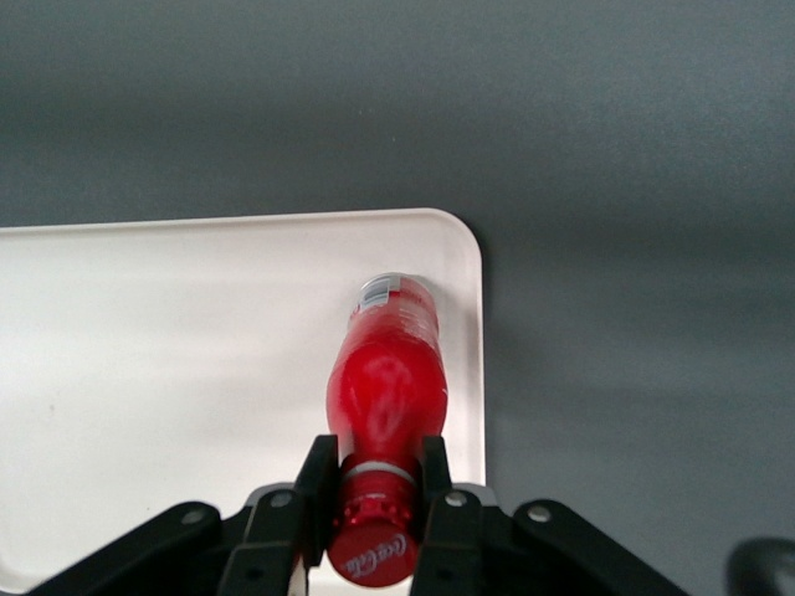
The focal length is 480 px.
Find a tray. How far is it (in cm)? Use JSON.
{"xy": [174, 360], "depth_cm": 32.9}
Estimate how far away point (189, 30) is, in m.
0.302
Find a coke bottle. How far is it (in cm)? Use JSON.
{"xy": [386, 386], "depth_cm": 17.1}
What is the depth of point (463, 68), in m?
0.291
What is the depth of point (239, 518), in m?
0.108
